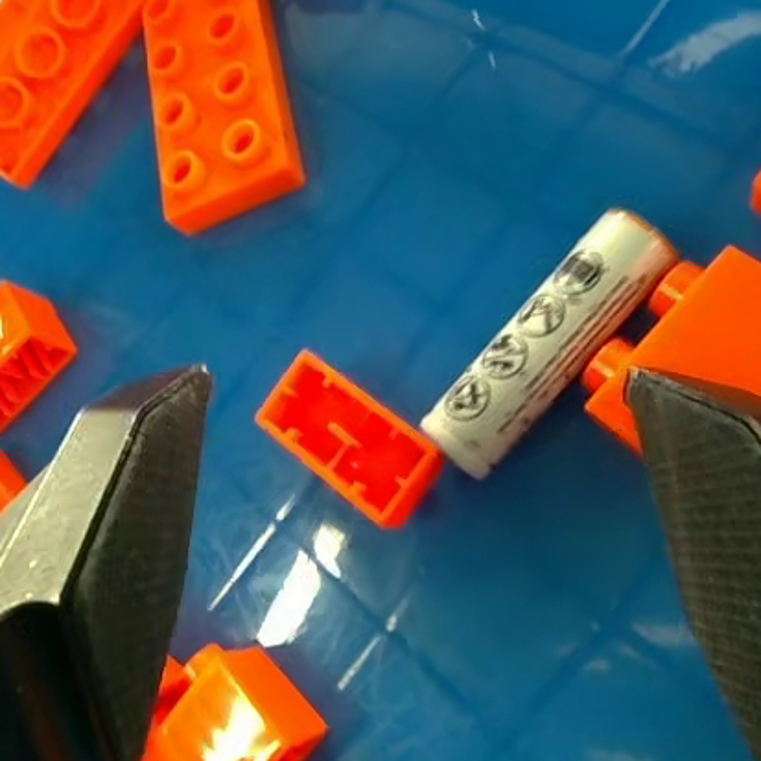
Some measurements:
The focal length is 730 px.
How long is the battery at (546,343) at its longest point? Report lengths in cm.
5.0 cm.
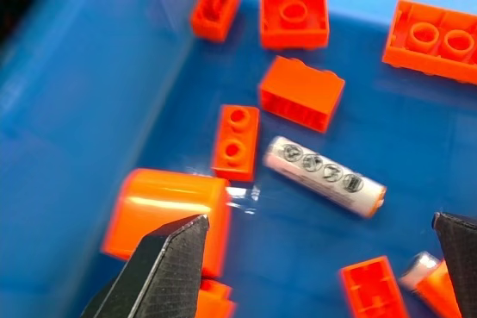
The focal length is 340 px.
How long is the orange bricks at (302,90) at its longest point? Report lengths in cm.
3.7 cm.
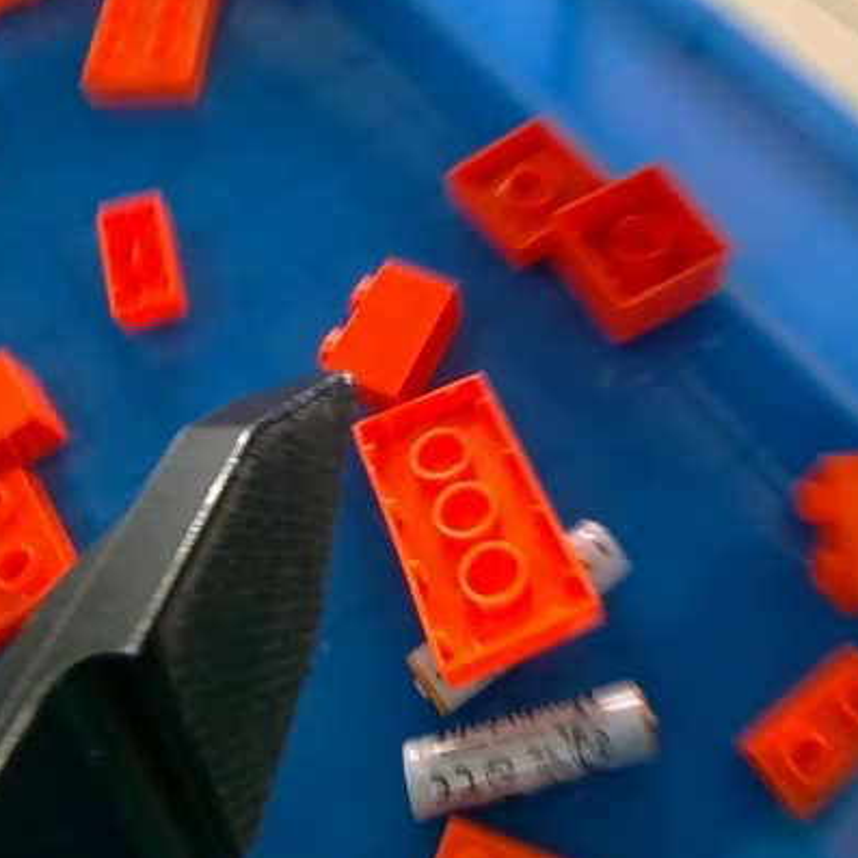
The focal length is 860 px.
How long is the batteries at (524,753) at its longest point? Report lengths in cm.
4.7 cm.
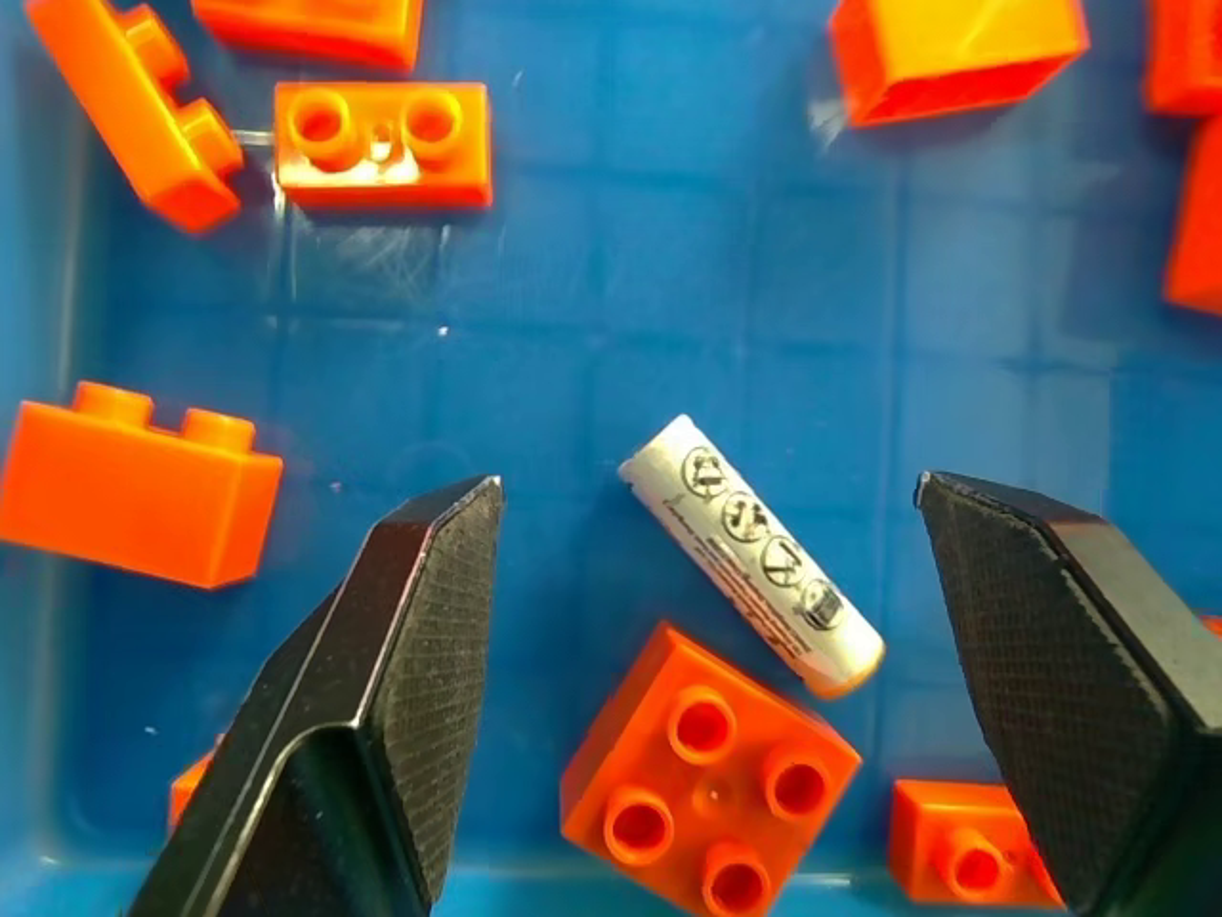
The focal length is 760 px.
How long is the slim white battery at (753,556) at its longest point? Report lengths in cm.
5.2 cm.
